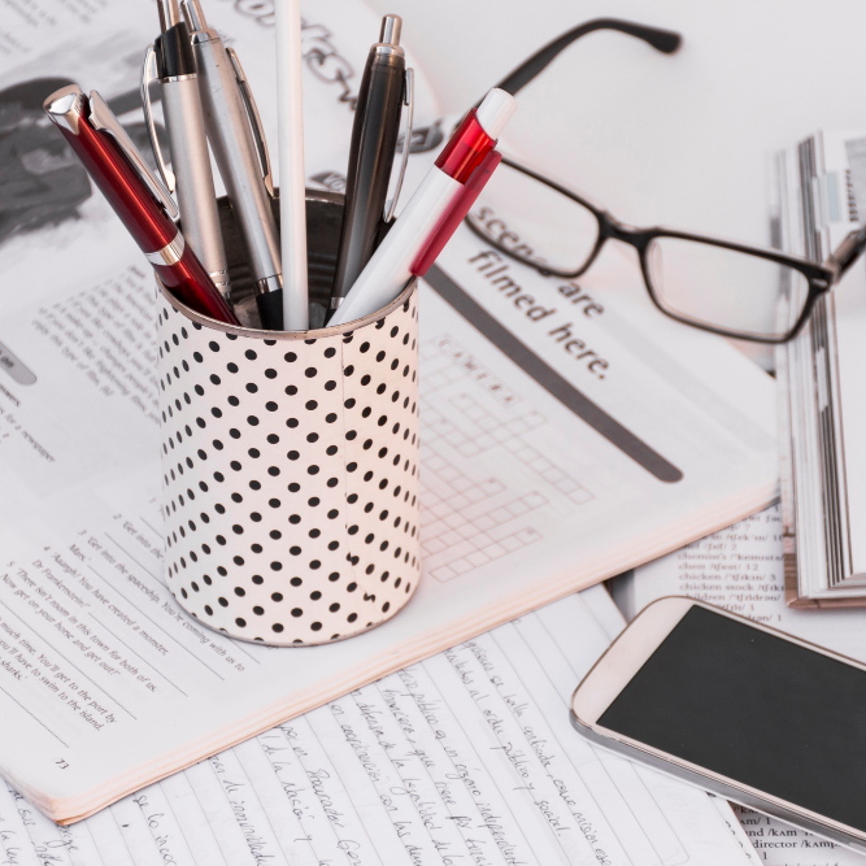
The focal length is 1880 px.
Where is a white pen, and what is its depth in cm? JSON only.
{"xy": [426, 208], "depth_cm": 47.9}
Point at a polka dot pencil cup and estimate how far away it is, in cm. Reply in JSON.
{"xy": [290, 462], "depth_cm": 50.0}
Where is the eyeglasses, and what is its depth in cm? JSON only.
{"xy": [668, 253], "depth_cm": 73.9}
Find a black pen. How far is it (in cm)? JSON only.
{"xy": [371, 156], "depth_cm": 50.4}
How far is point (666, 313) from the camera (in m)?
0.683
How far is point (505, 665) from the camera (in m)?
0.550
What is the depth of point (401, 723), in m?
0.533
